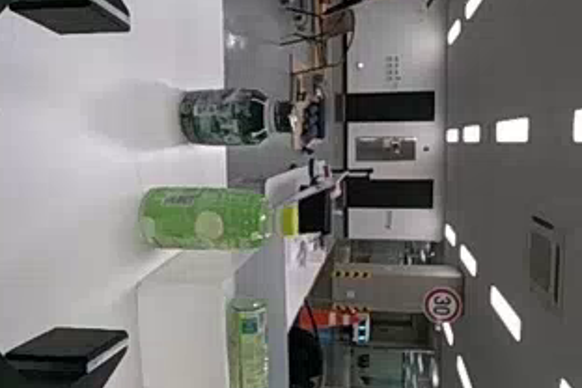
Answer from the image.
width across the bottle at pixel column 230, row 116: 2.6 inches.
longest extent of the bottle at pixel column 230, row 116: 4.9 inches.
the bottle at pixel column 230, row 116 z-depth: 17.4 inches.
